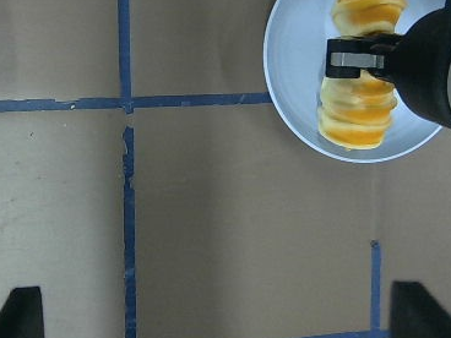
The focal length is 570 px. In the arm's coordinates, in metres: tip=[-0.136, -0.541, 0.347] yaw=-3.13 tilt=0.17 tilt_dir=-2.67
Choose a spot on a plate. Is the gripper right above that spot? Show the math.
Plate: pixel (299, 31)
Spot straight below the gripper: (124, 144)
Offset right in the image ≈ 0.161 m
Offset up in the image ≈ 0.099 m
Image right, in the arm's axes = (cos(yaw), sin(yaw)) = (cos(-3.13), sin(-3.13)) = (-1.000, -0.012)
Image up, in the arm's axes = (-sin(yaw), cos(yaw)) = (0.012, -1.000)
Move = offset right × image right + offset up × image up = 0.161 × (-1.000, -0.012) + 0.099 × (0.012, -1.000) = (-0.160, -0.101) m
Goal = tip + move = (-0.136, -0.541) + (-0.160, -0.101) = (-0.296, -0.642) m
Length of the move = √((-0.160)² + (-0.101)²) = 0.189 m
Lined up (within 0.02 m)? 0.189 ≥ 0.02, so no
